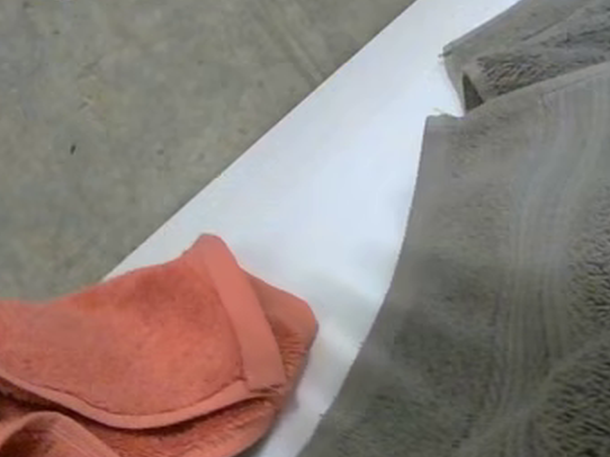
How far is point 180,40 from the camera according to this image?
61.2cm

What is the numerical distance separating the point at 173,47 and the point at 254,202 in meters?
0.179

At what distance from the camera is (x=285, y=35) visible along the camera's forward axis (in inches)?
25.39

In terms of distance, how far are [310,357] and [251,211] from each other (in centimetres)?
21.9

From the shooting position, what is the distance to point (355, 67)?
2.080ft

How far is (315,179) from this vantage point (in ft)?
1.577

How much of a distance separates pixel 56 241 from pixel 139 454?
38.1cm

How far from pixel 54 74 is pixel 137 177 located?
110 millimetres

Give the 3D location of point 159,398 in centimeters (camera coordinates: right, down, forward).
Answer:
(-5.7, 6.6, 28.6)

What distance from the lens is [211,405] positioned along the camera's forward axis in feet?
0.911

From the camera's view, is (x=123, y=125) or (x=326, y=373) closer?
(x=326, y=373)

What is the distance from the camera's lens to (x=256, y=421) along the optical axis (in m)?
0.279

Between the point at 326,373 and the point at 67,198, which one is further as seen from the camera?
the point at 67,198

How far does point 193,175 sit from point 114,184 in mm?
69

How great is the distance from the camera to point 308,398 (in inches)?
11.57

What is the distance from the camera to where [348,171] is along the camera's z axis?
45.5 centimetres

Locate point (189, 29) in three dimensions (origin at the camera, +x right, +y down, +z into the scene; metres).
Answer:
(-0.101, -0.176, 0.613)

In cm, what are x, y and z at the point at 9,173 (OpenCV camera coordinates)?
(-24.1, -4.6, 58.6)

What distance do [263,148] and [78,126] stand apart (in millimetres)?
157

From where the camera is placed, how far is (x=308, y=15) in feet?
2.127
